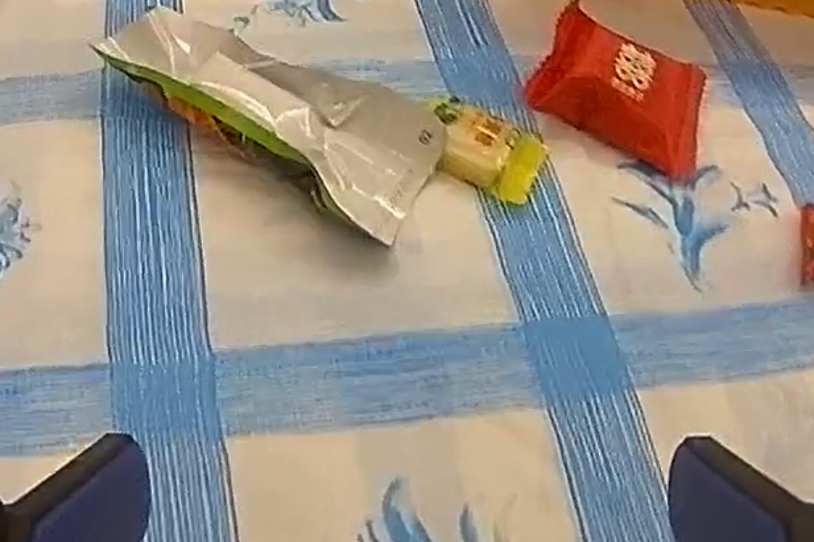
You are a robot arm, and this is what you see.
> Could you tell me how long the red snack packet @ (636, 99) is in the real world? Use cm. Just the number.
5.9
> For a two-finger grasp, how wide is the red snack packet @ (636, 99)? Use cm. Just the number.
3.6
